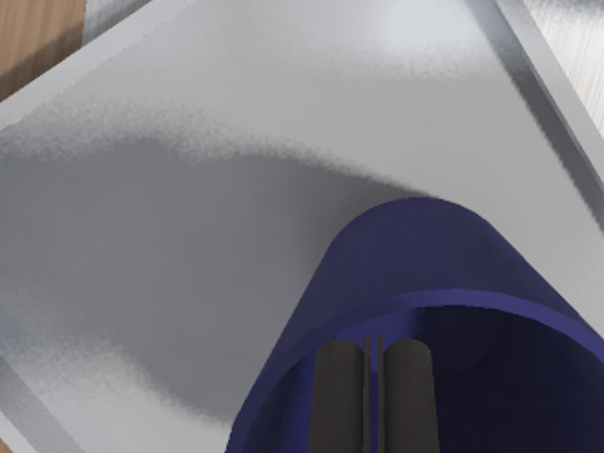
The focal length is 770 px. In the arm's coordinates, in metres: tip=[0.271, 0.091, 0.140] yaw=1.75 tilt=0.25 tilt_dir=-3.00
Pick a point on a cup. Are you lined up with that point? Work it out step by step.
Cup: pixel (504, 419)
Going straight down, the gripper lands at: (370, 161)
Error right in the picture ≈ 0.034 m
Error up in the picture ≈ -0.060 m
Picture right, in the arm's axes = (cos(yaw), sin(yaw)) = (cos(1.75), sin(1.75)) = (-0.178, 0.984)
Picture up, in the arm's axes = (-sin(yaw), cos(yaw)) = (-0.984, -0.178)
Move = error right * picture right + error up * picture up = 0.034 * (-0.178, 0.984) + (-0.060) * (-0.984, -0.178) = (0.053, 0.044) m
Target = tip + move = (0.271, 0.091) + (0.053, 0.044) = (0.324, 0.135) m
Distance to move = sqrt(0.053^2 + 0.044^2) = 0.069 m
Lined up (within 0.02 m)? 0.069 >= 0.02, so no
